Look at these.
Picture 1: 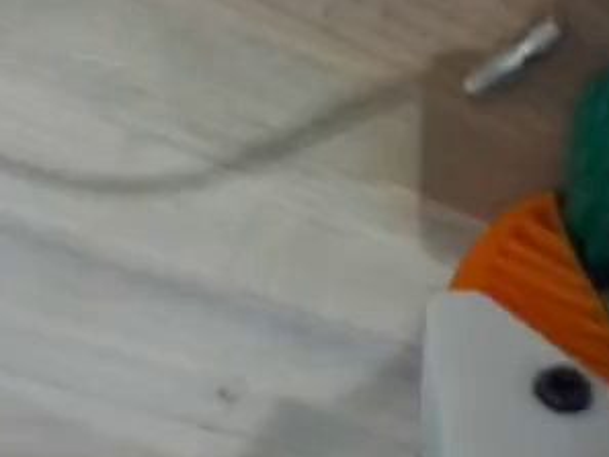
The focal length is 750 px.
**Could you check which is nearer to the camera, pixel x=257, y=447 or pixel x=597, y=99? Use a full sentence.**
Between pixel x=257, y=447 and pixel x=597, y=99, the one more in the foreground is pixel x=597, y=99.

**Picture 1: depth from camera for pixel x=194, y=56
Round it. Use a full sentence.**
From the look of it, pixel x=194, y=56 is 18 cm from the camera.

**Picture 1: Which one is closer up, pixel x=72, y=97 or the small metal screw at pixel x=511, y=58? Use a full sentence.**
Looking at pixel x=72, y=97 and the small metal screw at pixel x=511, y=58, the camera sits closer to the small metal screw at pixel x=511, y=58.

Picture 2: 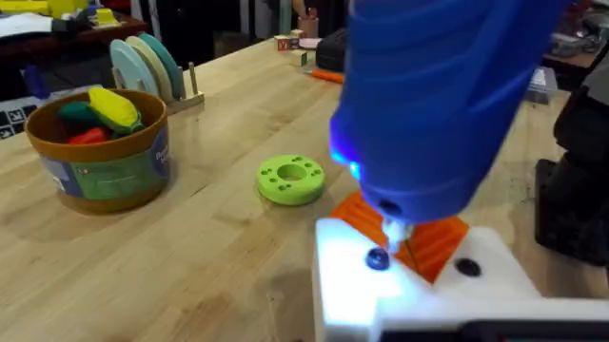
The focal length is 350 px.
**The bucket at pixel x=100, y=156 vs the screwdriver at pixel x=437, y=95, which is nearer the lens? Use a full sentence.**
For the bucket at pixel x=100, y=156 versus the screwdriver at pixel x=437, y=95, closer to the camera is the screwdriver.

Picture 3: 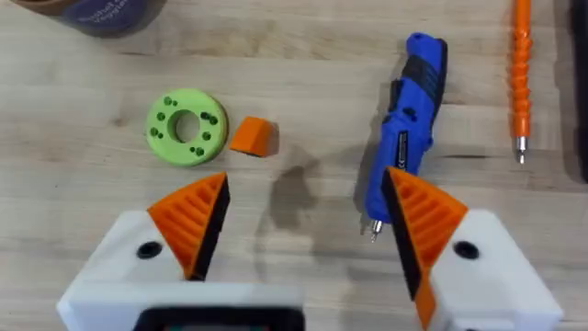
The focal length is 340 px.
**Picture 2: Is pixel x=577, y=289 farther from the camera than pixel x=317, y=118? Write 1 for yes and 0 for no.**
0

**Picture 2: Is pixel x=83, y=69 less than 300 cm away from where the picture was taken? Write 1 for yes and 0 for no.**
1

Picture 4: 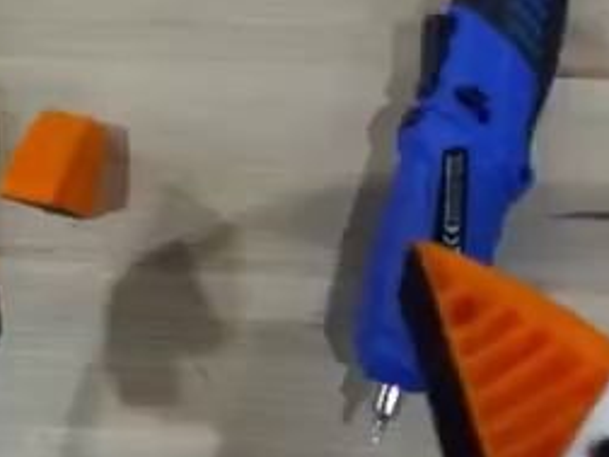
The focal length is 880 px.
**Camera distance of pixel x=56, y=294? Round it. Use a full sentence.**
The distance from the camera to pixel x=56, y=294 is 38 cm.

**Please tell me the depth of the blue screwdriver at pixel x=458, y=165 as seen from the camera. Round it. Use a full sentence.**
The camera is separated from the blue screwdriver at pixel x=458, y=165 by 35 cm.

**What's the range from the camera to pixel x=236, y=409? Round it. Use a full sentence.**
The distance between the camera and pixel x=236, y=409 comes out to 38 cm.

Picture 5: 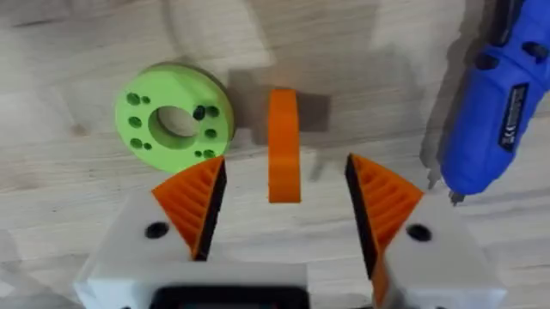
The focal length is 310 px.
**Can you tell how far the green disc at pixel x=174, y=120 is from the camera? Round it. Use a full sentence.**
From the look of it, the green disc at pixel x=174, y=120 is 26 cm from the camera.

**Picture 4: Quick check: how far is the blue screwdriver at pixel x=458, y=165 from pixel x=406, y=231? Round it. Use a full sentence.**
The blue screwdriver at pixel x=458, y=165 and pixel x=406, y=231 are 3 cm apart.

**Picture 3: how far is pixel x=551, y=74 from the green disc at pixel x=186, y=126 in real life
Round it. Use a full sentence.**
A string stretched from the green disc at pixel x=186, y=126 to pixel x=551, y=74 would measure 42 cm.

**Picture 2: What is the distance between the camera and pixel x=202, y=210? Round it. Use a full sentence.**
Looking through the camera, pixel x=202, y=210 is about 41 cm away.

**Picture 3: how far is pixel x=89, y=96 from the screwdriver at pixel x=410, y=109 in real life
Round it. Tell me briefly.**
Straight-line distance, the screwdriver at pixel x=410, y=109 to pixel x=89, y=96: 37 cm.

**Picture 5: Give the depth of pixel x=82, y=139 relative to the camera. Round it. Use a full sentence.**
The picture puts pixel x=82, y=139 at a depth of 27 cm.

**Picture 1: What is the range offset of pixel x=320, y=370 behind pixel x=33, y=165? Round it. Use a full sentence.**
From the camera, pixel x=320, y=370 is more distant than pixel x=33, y=165 by 3 cm.

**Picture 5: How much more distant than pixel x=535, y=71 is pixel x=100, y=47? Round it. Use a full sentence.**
Relative to the camera, pixel x=100, y=47 is deeper than pixel x=535, y=71 by 4 cm.

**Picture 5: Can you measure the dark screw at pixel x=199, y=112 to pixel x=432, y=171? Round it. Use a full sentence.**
The actual distance between the dark screw at pixel x=199, y=112 and pixel x=432, y=171 is close to 21 cm.

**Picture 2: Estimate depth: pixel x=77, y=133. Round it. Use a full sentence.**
Relative to the camera, pixel x=77, y=133 sits at a depth of 42 cm.

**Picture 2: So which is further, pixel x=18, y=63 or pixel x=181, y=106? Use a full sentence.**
Of pixel x=18, y=63 and pixel x=181, y=106, the one farther from the camera is pixel x=18, y=63.

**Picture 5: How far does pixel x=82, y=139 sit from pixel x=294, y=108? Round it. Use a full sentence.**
Pixel x=82, y=139 lies at a distance from pixel x=294, y=108 of about 19 cm.

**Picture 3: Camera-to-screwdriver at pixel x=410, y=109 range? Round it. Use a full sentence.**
From where the picture was taken, the screwdriver at pixel x=410, y=109 is about 35 cm away.

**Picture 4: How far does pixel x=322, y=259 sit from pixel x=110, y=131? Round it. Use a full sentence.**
distance from pixel x=110, y=131 to pixel x=322, y=259 is roughly 11 cm

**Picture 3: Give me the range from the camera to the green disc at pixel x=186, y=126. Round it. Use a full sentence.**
The green disc at pixel x=186, y=126 sits 40 cm from the camera.

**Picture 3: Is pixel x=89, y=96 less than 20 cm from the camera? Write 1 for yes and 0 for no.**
0

